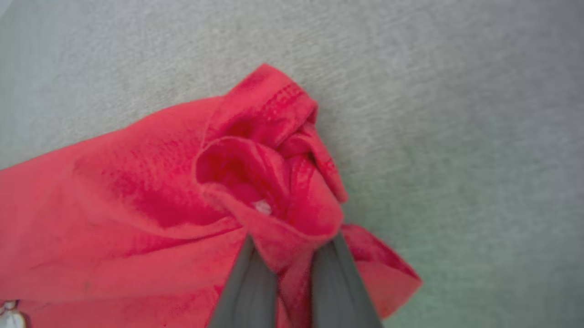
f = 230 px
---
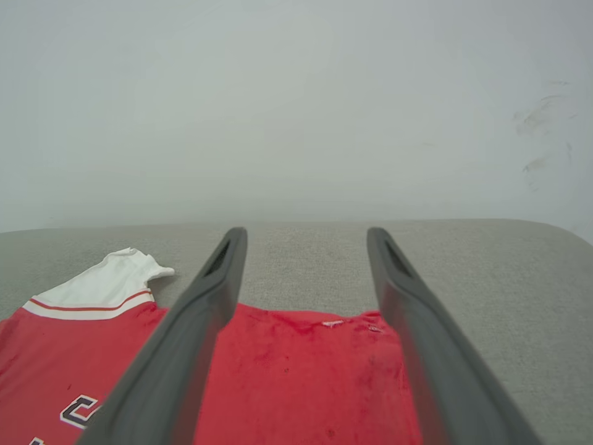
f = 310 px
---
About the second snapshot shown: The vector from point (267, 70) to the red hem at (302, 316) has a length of 43.6 centimeters.
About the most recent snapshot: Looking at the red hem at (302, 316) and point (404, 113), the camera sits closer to the red hem at (302, 316).
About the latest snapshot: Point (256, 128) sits 58.4 centimeters from the camera.
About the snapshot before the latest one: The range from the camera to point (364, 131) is 9.6 centimeters.
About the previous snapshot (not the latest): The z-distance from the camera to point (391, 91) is 9.3 centimeters.
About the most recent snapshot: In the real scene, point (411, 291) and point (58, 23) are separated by 77.1 centimeters, point to point.
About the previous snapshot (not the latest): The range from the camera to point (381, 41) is 9.5 centimeters.
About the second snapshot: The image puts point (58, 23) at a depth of 54.4 centimeters.
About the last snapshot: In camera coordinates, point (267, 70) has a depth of 53.1 centimeters.
